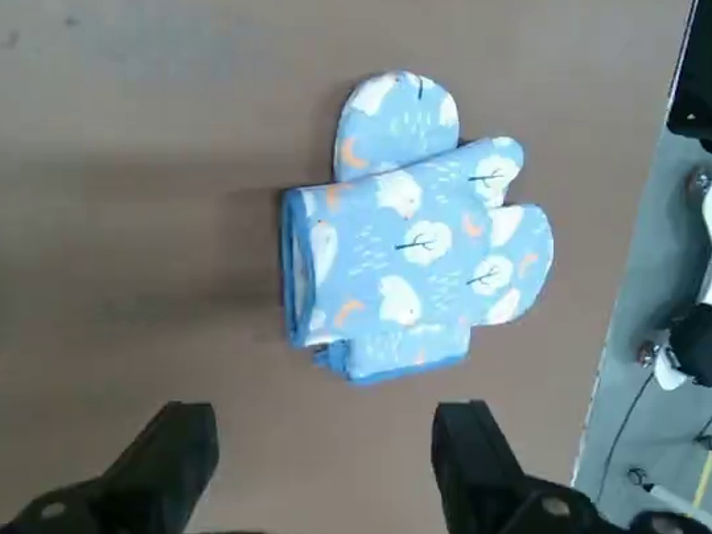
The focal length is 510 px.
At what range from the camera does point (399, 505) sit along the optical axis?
551 millimetres

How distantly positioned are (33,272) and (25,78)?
0.123 meters

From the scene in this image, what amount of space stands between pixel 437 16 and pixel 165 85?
214mm

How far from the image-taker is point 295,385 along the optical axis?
449mm

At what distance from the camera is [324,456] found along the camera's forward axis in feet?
1.601

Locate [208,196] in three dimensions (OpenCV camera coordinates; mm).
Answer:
(-106, -51, 368)

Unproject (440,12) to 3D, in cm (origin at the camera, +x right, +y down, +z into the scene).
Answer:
(6.7, -20.0, 39.5)

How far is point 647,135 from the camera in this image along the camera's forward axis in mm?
529

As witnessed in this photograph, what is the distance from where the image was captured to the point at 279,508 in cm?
48.5

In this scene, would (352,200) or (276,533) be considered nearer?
(352,200)

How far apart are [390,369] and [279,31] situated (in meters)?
0.294

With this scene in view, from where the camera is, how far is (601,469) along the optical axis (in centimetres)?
205.1

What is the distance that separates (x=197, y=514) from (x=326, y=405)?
144 millimetres

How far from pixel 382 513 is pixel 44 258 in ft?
1.347

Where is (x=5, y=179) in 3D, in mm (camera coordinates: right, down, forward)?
(-216, -54, 314)

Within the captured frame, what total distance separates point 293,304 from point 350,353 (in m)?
0.074

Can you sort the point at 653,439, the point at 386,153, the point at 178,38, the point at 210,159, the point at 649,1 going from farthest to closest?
1. the point at 653,439
2. the point at 649,1
3. the point at 386,153
4. the point at 210,159
5. the point at 178,38

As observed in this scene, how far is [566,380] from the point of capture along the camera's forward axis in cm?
60.1

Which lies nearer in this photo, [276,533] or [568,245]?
[276,533]

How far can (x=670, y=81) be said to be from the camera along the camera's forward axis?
0.518 metres

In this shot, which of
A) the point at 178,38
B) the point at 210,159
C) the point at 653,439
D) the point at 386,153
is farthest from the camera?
the point at 653,439

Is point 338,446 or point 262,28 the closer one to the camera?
point 262,28

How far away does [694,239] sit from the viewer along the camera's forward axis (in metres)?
1.790
